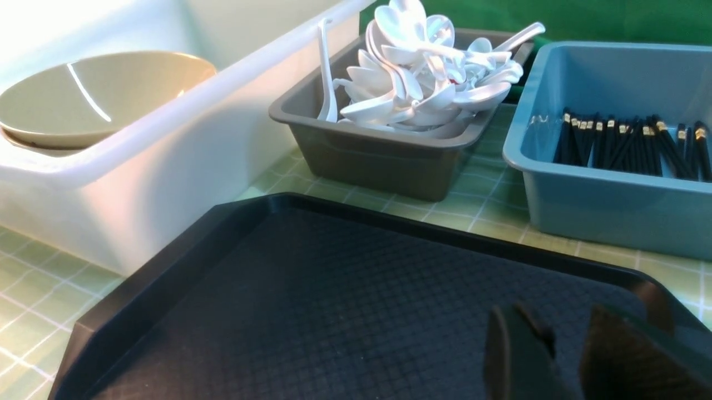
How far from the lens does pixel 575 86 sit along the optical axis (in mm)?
634

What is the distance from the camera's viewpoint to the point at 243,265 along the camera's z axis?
1.600ft

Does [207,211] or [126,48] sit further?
[126,48]

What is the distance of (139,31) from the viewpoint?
2.705 feet

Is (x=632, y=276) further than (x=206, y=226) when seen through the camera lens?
No

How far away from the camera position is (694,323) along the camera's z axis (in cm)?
35.4

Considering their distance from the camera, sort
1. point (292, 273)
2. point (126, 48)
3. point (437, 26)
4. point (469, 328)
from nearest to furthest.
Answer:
point (469, 328)
point (292, 273)
point (437, 26)
point (126, 48)

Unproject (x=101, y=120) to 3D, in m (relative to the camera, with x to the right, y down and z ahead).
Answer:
(-0.312, -0.105, 0.599)

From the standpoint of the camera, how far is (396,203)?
0.551 meters

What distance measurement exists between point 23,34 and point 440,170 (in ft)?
1.957

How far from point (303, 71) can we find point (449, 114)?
0.678 feet

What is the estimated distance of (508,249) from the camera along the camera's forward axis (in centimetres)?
45.7

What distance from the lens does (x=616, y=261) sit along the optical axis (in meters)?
0.449

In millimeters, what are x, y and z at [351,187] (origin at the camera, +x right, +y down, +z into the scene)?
(-17, -25, 584)

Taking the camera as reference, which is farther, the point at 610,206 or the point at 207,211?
the point at 207,211

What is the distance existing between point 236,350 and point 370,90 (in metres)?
0.312

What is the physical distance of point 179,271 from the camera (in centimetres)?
46.0

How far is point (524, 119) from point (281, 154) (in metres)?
0.304

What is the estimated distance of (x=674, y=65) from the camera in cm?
57.8

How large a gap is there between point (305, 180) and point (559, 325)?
333 millimetres

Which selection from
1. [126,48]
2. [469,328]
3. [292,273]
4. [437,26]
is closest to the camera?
[469,328]

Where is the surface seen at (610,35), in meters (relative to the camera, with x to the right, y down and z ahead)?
(0.313, -0.222, 0.649)

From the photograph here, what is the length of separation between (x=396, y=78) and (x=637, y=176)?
0.840ft
